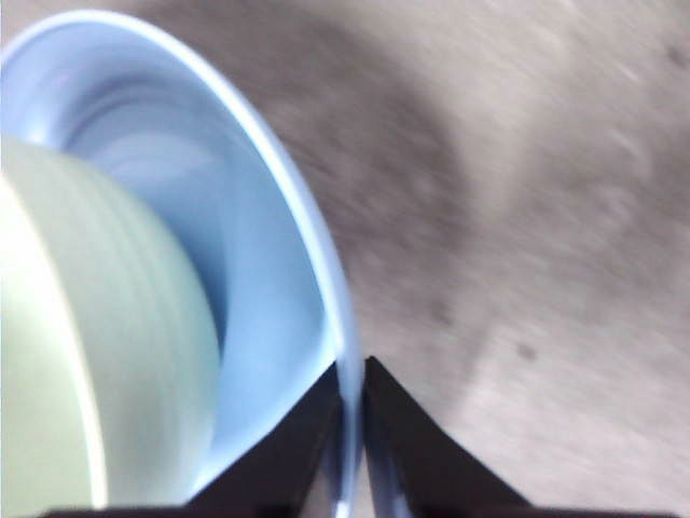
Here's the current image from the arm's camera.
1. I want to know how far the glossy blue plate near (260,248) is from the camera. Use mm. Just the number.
132
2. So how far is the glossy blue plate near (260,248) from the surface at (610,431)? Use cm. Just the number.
10.5
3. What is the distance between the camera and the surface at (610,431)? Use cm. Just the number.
12.9
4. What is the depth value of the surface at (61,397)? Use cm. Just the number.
16.0
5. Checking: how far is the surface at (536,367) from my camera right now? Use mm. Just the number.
134
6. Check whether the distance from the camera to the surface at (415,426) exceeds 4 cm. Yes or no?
Yes.
